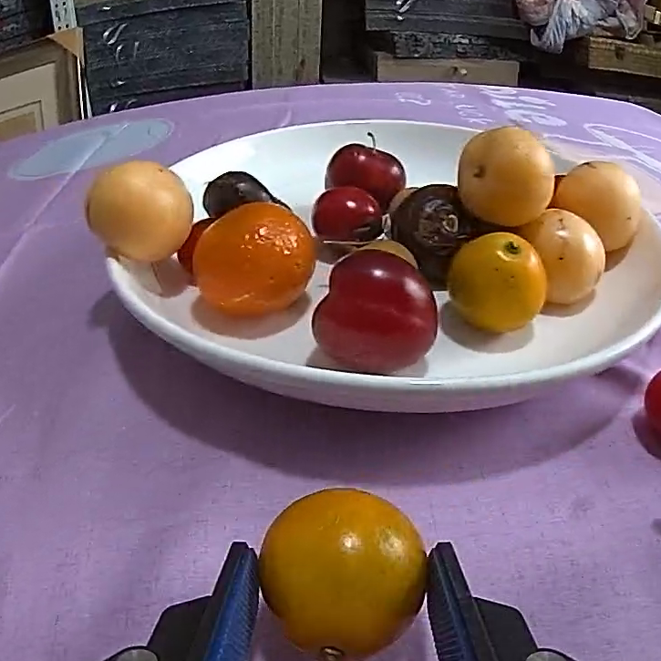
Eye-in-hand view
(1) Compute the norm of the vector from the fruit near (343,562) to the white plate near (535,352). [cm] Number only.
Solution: 13.2
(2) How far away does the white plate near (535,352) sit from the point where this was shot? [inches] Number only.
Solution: 8.0
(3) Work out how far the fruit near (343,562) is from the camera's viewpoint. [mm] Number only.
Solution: 108
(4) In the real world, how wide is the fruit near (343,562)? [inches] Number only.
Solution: 1.4
